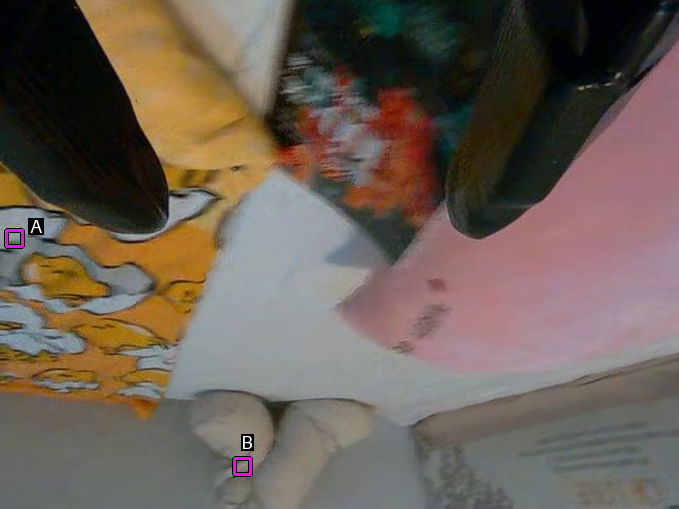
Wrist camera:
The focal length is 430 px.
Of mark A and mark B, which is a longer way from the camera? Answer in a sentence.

The more distant is mark B.

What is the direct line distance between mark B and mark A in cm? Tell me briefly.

76.7 centimetres

